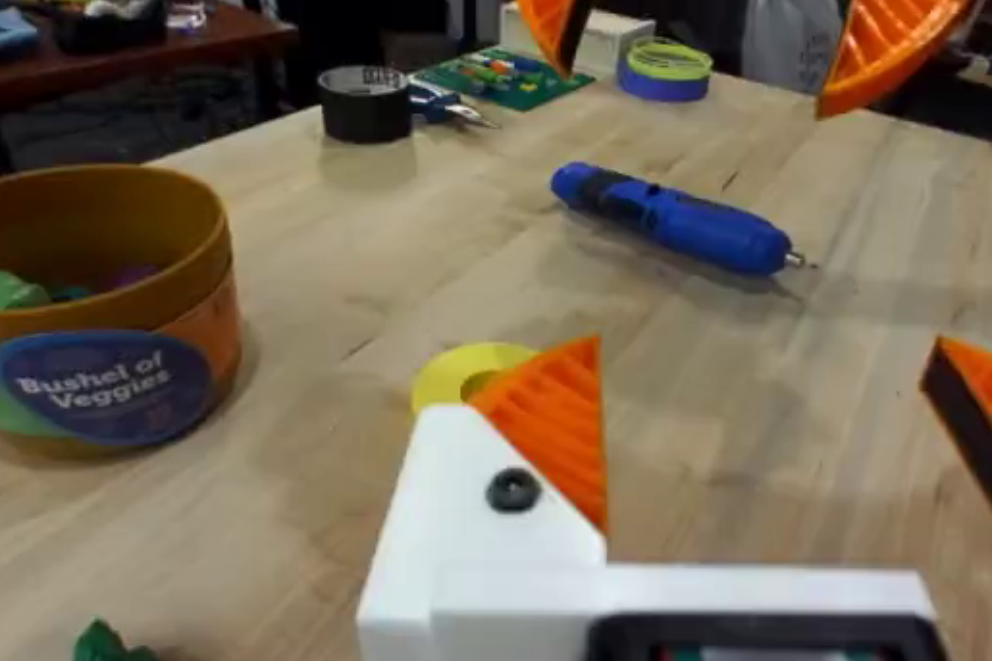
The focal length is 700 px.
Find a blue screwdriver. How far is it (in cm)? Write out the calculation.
Pixel: (669, 220)
Edges: (550, 178), (799, 261)
Span in the image = √((799 − 550)² + (261 − 178)²) = 262 px
True span ≈ 21.8 cm
Depth = focal length × true span ÷ span in the image = 700 × 21.8 ÷ 262 = 58.2 cm
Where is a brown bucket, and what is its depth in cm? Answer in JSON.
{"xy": [106, 303], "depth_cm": 29.2}
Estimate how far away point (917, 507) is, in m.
0.373
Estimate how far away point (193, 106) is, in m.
3.018
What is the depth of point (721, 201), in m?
0.653
